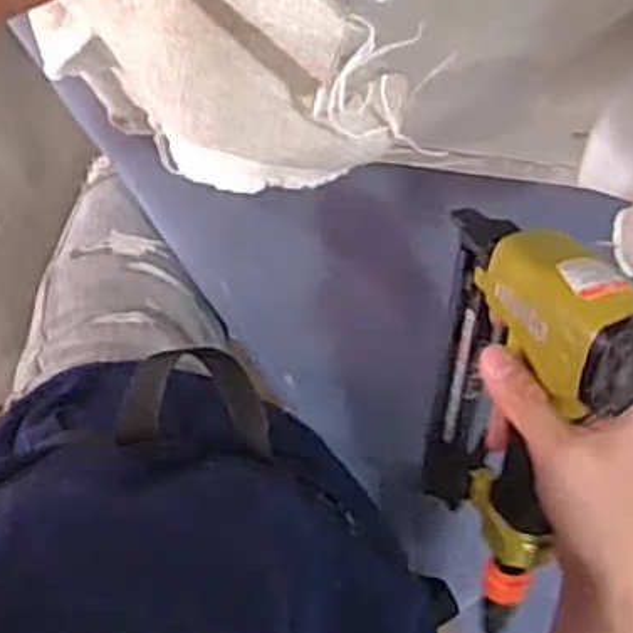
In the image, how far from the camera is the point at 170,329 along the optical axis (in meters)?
0.652

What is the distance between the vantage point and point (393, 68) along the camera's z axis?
327 millimetres

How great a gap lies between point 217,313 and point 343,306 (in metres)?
0.091

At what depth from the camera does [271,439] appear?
1.754ft

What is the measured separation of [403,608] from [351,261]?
285 millimetres

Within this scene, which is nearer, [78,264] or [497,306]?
[497,306]

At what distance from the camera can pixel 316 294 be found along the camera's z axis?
68.4cm

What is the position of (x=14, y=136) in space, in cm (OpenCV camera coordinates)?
(-40.8, -23.8, 137.3)

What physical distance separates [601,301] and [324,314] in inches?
12.54

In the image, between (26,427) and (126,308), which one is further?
(126,308)

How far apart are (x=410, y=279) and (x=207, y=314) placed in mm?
149

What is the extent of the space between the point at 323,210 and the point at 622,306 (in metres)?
0.331

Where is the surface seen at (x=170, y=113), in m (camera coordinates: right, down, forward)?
(-0.050, -0.069, 0.347)

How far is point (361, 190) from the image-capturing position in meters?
0.676

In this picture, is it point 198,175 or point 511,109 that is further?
point 511,109

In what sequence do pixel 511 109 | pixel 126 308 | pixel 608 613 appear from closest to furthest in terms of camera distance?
pixel 608 613, pixel 511 109, pixel 126 308

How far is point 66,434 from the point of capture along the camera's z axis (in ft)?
1.747

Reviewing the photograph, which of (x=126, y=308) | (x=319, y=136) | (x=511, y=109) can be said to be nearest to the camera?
(x=319, y=136)

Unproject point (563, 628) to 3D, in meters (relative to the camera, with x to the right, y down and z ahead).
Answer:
(0.123, 0.155, 0.444)

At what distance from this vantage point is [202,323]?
27.15 inches

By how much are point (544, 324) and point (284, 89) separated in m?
0.148

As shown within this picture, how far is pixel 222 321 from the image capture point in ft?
2.261

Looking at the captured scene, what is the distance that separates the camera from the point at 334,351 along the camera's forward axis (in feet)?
2.249
